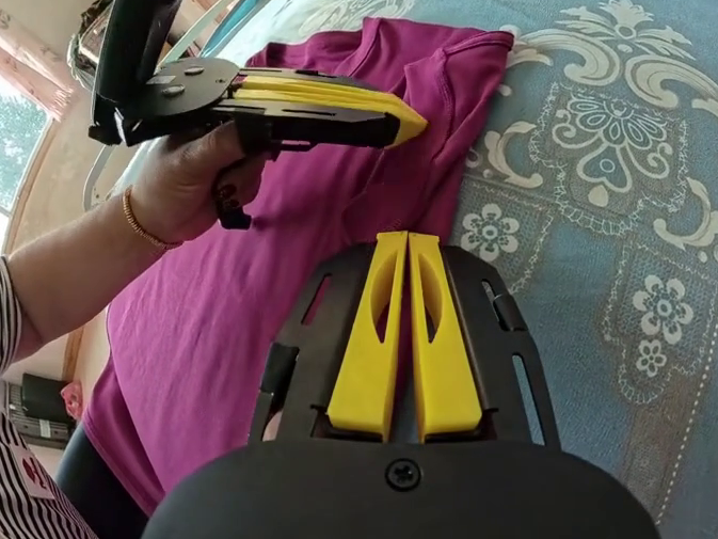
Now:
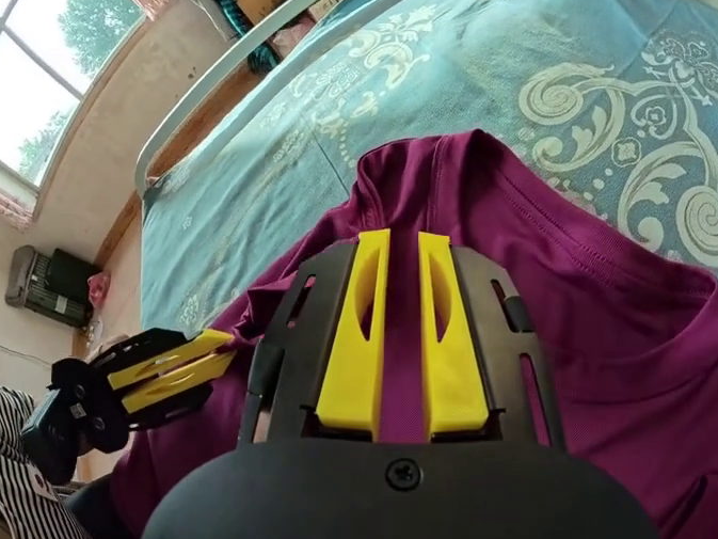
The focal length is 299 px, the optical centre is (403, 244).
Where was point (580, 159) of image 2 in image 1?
hidden
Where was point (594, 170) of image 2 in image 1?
hidden
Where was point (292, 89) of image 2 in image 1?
hidden
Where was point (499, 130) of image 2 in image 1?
hidden
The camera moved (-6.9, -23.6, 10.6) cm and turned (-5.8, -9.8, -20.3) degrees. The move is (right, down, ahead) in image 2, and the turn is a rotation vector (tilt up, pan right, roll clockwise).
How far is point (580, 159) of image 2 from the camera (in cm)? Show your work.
Match in image 1: hidden, so can't triangulate
Depth by eye ≈ 20.2 cm
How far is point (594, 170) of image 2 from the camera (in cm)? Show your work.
Match in image 1: hidden, so can't triangulate
Depth by eye ≈ 19.4 cm
